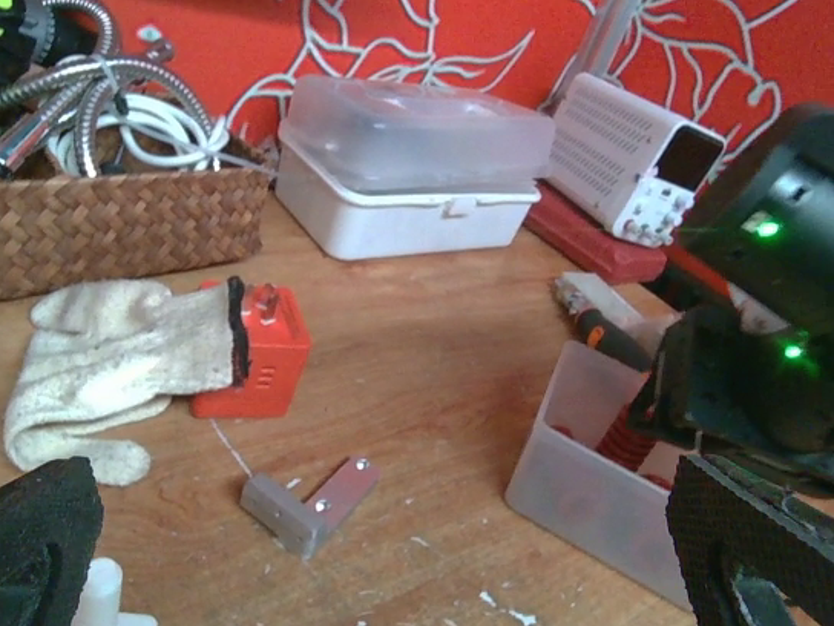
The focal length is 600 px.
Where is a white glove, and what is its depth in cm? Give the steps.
Location: (100, 362)
Endpoints: (15, 385), (244, 379)
Apparent size = sqrt((244 - 15)^2 + (385 - 379)^2) = 229 px
Physical size: about 12.2 cm
Distance = focal length * physical size / apparent size = 600 * 12.2 / 229 = 32.0 cm
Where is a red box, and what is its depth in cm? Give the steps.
Location: (256, 358)
Endpoints: (234, 417), (292, 292)
Apparent size = sqrt((292 - 234)^2 + (417 - 292)^2) = 138 px
Physical size: about 8.4 cm
Distance = focal length * physical size / apparent size = 600 * 8.4 / 138 = 36.5 cm
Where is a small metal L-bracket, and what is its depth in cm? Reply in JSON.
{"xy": [310, 502], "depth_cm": 31.8}
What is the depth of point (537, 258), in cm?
69.4
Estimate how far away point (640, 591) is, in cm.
33.8
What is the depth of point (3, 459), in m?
0.29
